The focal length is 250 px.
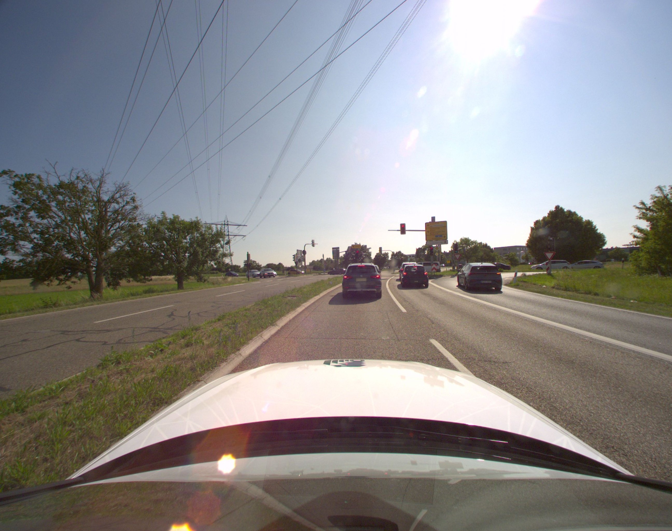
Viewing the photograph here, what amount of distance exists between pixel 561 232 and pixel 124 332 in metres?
53.0

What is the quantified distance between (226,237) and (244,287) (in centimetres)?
540

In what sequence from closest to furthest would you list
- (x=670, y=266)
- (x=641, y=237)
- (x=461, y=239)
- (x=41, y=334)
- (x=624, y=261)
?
(x=41, y=334) < (x=670, y=266) < (x=641, y=237) < (x=624, y=261) < (x=461, y=239)

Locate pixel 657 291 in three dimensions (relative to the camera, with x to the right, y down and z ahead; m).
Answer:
(12.54, 1.06, 9.96)

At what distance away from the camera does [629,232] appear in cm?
1925

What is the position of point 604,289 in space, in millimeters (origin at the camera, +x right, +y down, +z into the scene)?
(12107, 1153, 11556)

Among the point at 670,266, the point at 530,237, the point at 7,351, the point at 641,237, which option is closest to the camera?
the point at 7,351

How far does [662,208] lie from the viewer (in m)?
16.7

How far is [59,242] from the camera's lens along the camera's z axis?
45.7 ft

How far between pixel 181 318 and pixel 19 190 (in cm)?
1084

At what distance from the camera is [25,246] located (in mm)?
13060

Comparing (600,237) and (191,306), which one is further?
(600,237)

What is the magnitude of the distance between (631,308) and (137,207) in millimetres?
20952

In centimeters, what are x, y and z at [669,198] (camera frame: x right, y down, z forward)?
(2211, -432, 1690)

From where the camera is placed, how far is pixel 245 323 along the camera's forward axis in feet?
18.8

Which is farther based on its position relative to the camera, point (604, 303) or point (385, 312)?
point (604, 303)

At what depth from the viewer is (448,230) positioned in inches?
1176

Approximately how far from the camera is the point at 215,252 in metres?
20.5

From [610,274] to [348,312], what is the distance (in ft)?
77.6

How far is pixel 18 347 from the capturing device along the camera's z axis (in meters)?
4.91

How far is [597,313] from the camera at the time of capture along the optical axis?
722 centimetres

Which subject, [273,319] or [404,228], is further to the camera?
[404,228]

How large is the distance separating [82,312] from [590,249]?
184 feet
